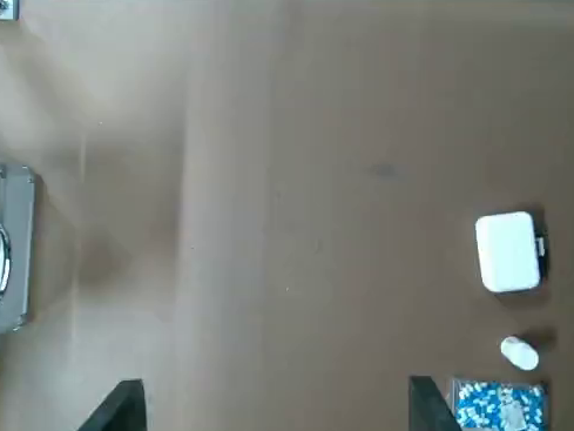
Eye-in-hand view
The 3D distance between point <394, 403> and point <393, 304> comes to 5.9 inches.
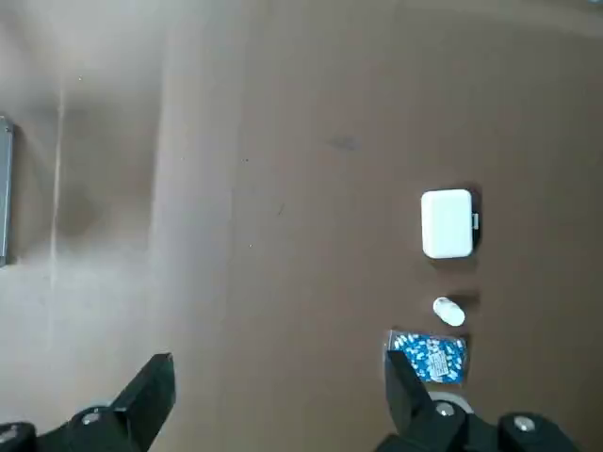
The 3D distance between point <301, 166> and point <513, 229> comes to 14.7 inches.
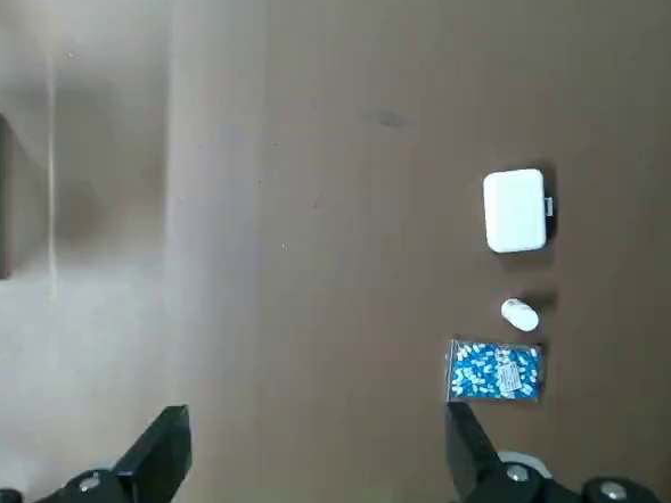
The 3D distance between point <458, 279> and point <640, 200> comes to 11.0 inches.
